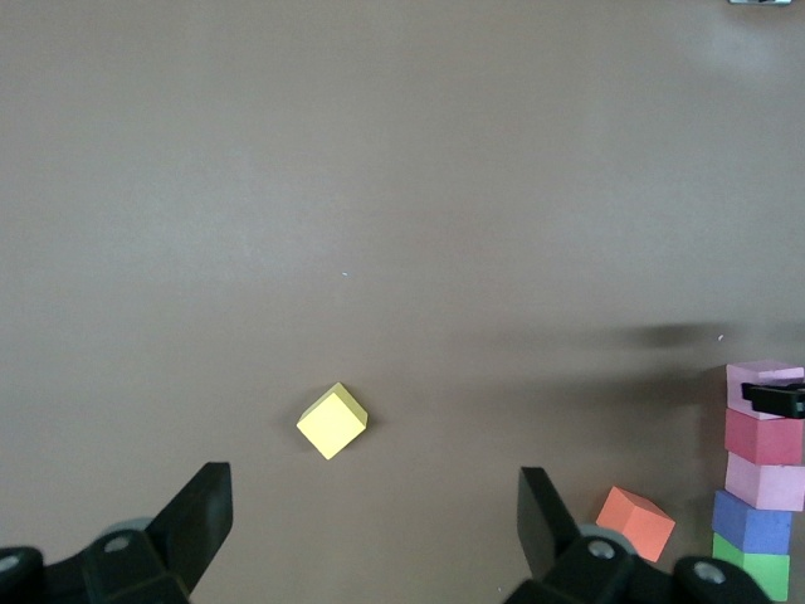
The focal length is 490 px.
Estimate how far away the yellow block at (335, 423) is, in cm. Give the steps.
Real size: about 6.4 cm
Edges: (316, 401), (350, 440)
Size in pixels = sqrt((350 - 316)^2 + (440 - 401)^2) = 52 px
Depth = focal length * real size / size in pixels = 490 * 6.4 / 52 = 60.3 cm
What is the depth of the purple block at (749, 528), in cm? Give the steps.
Real size: about 5.8 cm
Edges: (743, 550), (756, 509)
Size in pixels = sqrt((756 - 743)^2 + (550 - 509)^2) = 43 px
Depth = focal length * real size / size in pixels = 490 * 5.8 / 43 = 66.1 cm
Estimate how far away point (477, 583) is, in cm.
68.8
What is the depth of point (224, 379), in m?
0.654
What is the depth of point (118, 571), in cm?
9.6
